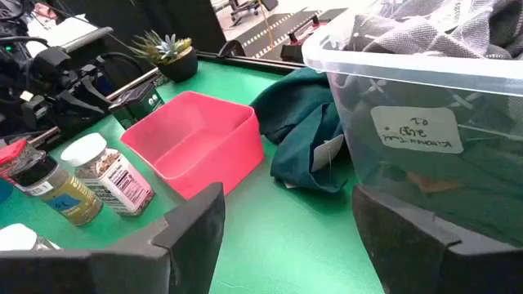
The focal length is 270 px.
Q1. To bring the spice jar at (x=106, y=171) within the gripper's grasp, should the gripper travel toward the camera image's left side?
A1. Yes.

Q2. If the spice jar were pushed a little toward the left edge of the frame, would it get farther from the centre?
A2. Yes.

